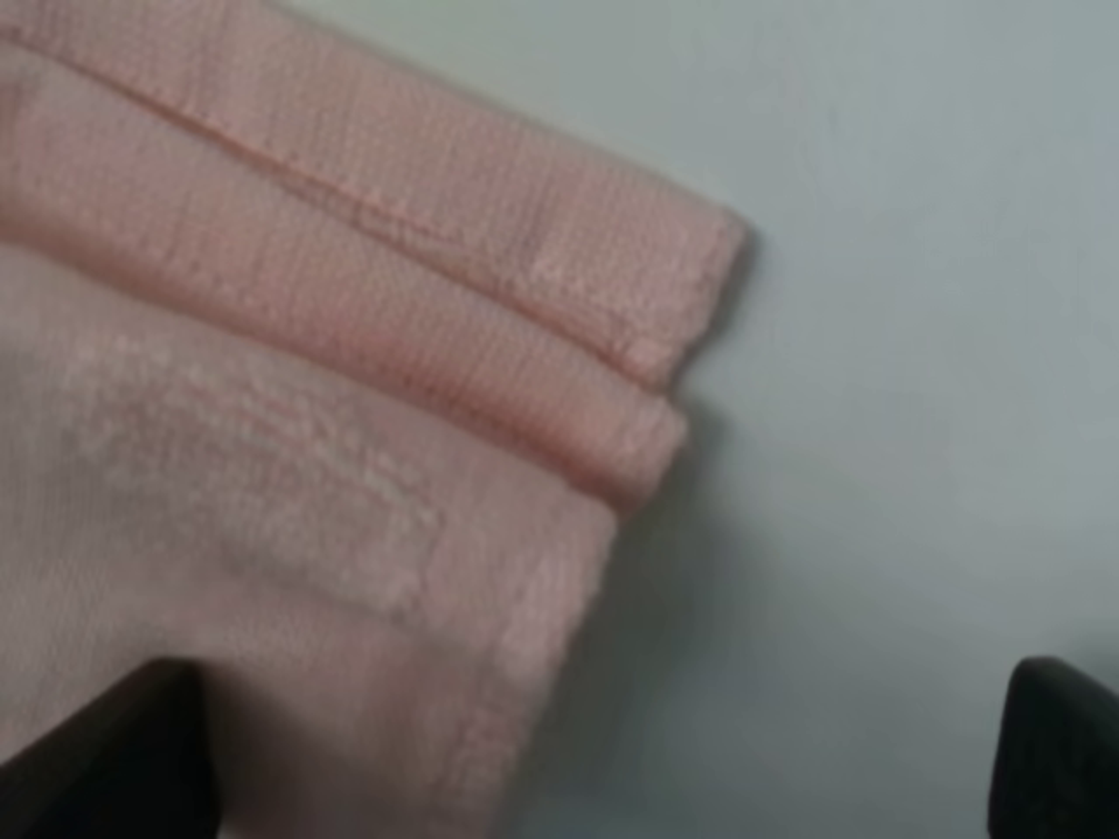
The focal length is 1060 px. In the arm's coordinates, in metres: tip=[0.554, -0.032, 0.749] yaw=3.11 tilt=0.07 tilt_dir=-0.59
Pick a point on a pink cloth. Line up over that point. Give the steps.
Pink cloth: at (347, 332)
Where the gripper would land: (586, 618)
Gap right in the image ~ -0.027 m
Gap up in the image ~ 0.038 m
Image right, in the arm's axes = (cos(yaw), sin(yaw)) = (cos(3.11), sin(3.11)) = (-1.000, 0.032)
Image up, in the arm's axes = (-sin(yaw), cos(yaw)) = (-0.032, -1.000)
Move = gap right * image right + gap up * image up = -0.027 * (-1.000, 0.032) + 0.038 * (-0.032, -1.000) = (0.026, -0.039) m
Target = tip + move = (0.554, -0.032) + (0.026, -0.039) = (0.580, -0.071) m
Distance to move = sqrt(0.026**2 + (-0.039)**2) = 0.047 m
Lined up to begin with (within 0.02 m)? 0.047 >= 0.02, so no
